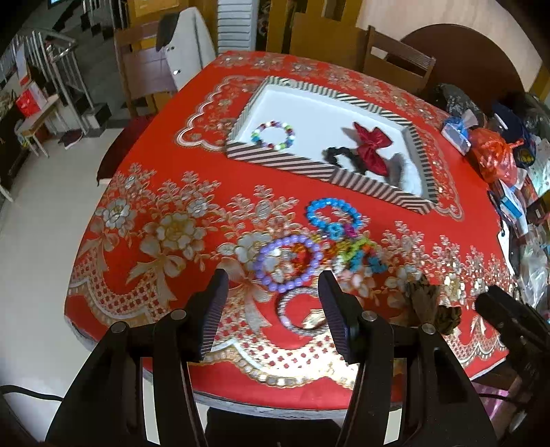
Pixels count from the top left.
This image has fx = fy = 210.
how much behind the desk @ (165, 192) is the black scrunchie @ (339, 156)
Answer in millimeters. 55
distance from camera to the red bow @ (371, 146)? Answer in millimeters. 312
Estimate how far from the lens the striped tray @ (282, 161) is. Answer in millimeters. 271
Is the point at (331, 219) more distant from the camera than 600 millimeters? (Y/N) N
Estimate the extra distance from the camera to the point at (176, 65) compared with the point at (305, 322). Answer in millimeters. 447
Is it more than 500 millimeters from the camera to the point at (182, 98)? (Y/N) N
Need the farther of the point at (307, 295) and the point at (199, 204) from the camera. point at (199, 204)
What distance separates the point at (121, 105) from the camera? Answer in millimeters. 1520
